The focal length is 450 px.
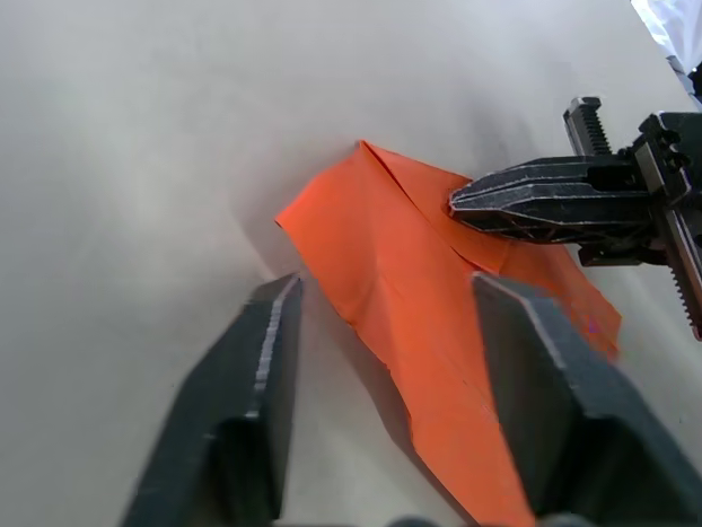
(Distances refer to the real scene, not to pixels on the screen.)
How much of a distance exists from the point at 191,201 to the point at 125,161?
0.02m

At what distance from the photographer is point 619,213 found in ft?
0.55

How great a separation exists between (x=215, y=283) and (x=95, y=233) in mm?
35

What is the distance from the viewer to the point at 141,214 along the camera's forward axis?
129mm

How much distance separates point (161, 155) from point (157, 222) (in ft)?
0.08

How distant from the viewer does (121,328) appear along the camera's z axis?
0.11 m

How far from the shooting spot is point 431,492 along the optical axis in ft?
0.44

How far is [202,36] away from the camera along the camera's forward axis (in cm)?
16.9

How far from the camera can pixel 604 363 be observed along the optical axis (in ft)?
0.21

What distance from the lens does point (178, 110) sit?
0.15 metres

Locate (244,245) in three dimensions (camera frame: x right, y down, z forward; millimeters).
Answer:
(-33, -6, 140)

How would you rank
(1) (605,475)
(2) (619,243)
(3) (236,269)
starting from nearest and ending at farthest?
1. (1) (605,475)
2. (3) (236,269)
3. (2) (619,243)

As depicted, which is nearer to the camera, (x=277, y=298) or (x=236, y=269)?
(x=277, y=298)

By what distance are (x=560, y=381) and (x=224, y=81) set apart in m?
0.15

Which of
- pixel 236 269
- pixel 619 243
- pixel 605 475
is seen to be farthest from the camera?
pixel 619 243

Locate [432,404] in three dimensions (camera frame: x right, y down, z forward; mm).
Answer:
(24, 42, 132)

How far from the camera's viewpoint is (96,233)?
0.396ft

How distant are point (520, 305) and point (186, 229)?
0.326 feet

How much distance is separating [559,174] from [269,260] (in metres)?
0.12

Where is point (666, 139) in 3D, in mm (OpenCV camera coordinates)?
(118, -46, 162)

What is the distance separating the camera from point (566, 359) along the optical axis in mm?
66

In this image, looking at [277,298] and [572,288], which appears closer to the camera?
[277,298]

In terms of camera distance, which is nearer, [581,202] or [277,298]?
[277,298]
